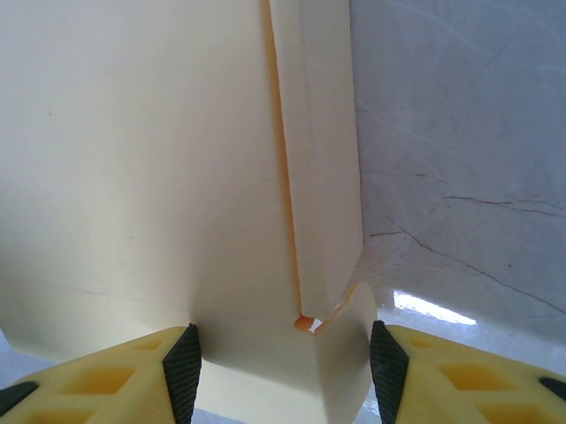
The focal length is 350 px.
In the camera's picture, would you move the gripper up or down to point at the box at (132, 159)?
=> up
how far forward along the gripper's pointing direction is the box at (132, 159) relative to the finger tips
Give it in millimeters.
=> 19 millimeters
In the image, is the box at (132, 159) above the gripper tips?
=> yes
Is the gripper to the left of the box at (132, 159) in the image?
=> no
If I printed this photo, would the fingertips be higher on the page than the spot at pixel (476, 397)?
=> yes
